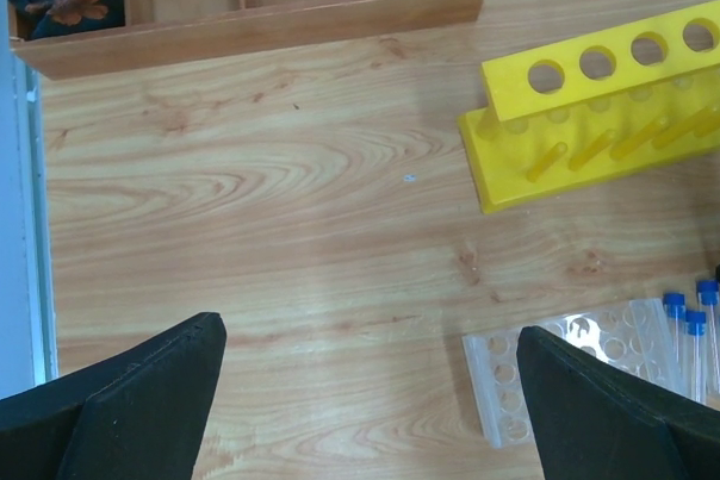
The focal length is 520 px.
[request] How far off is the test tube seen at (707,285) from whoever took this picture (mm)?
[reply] 369 millimeters.
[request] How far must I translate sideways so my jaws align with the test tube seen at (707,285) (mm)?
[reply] 242 millimeters to the right or so.
